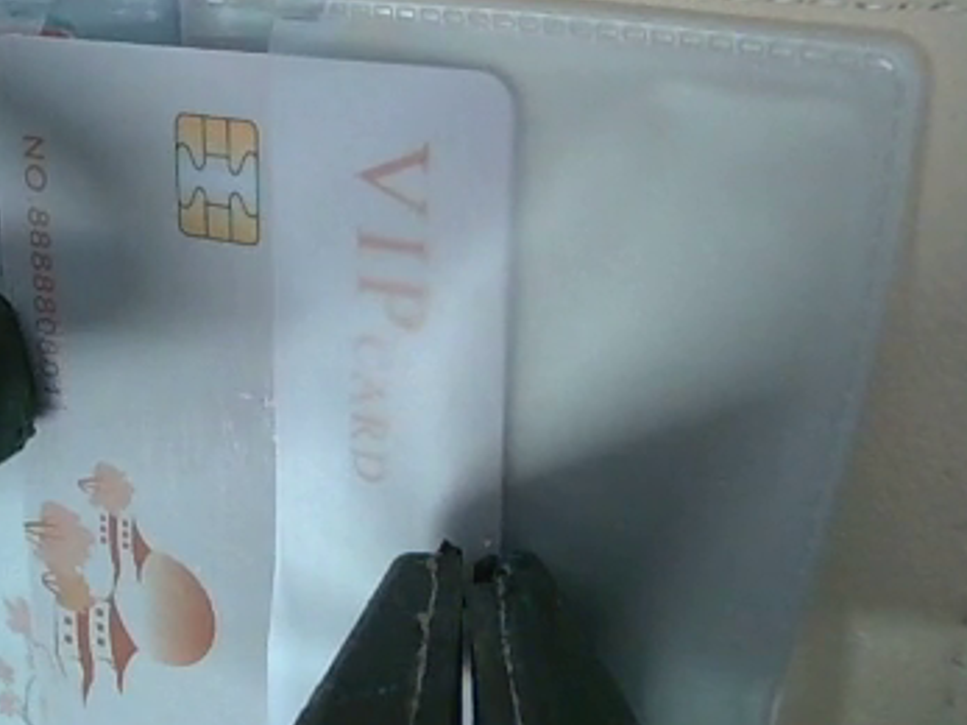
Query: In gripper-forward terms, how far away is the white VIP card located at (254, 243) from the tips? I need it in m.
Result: 0.014
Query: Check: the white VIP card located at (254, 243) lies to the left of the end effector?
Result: Yes
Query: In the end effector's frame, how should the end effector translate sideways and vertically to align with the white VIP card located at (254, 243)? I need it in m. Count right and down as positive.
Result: (-0.019, -0.029)
